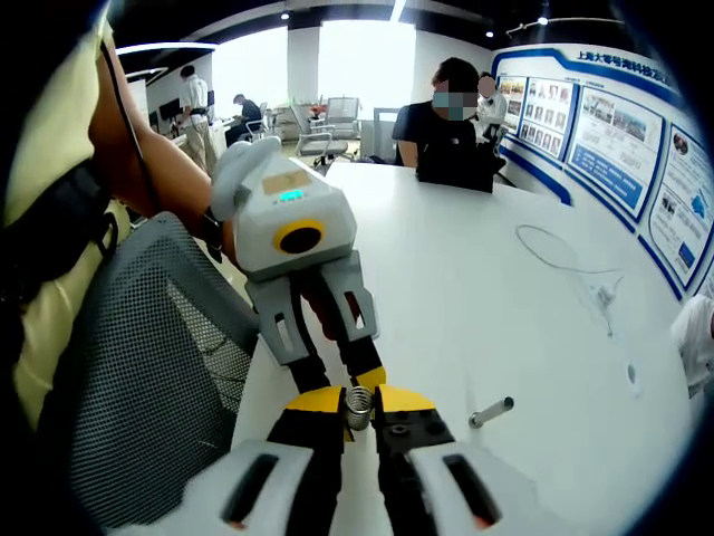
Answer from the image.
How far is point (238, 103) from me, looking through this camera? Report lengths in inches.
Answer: 110.1
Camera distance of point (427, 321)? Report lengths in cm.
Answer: 25.8
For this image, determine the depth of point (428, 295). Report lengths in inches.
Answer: 11.2
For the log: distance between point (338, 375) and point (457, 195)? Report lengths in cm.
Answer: 50.2
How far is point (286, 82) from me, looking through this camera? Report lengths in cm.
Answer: 307.7
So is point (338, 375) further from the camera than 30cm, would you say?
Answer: No
